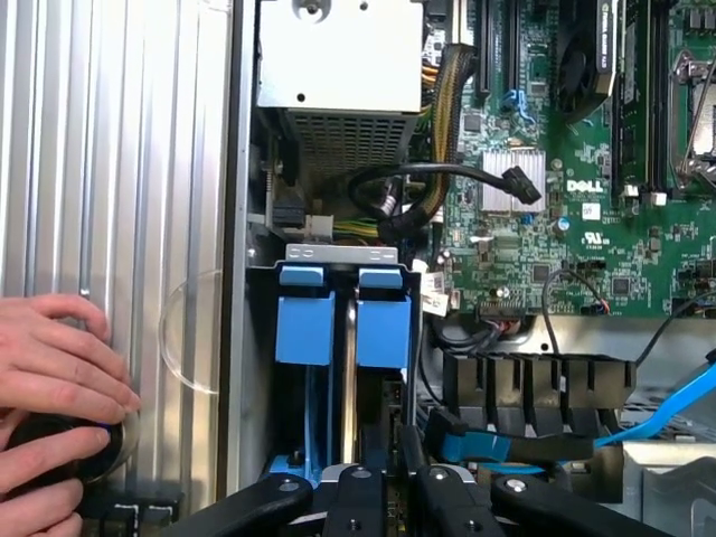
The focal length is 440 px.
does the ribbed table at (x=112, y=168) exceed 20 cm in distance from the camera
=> yes
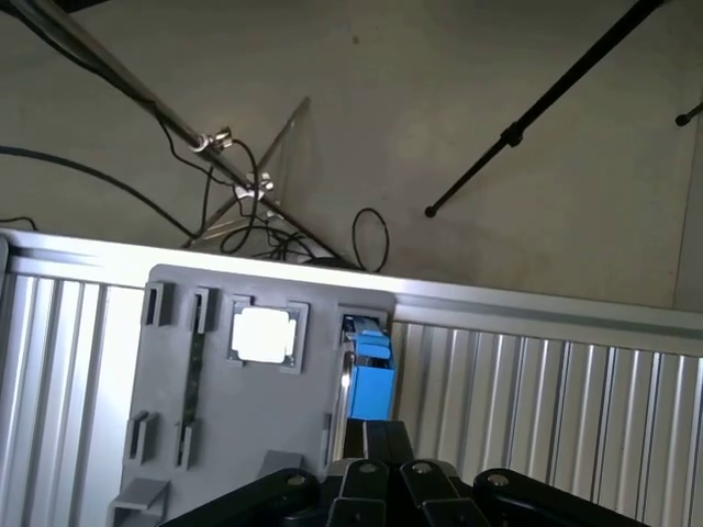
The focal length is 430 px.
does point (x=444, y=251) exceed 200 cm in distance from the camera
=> no
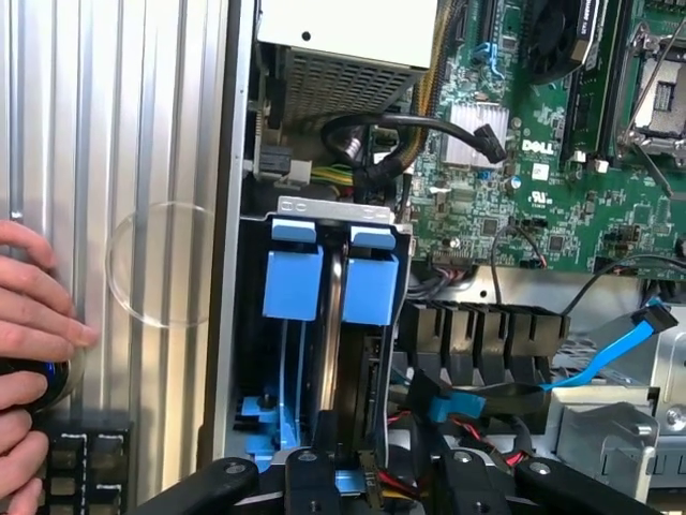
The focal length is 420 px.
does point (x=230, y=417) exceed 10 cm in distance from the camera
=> yes
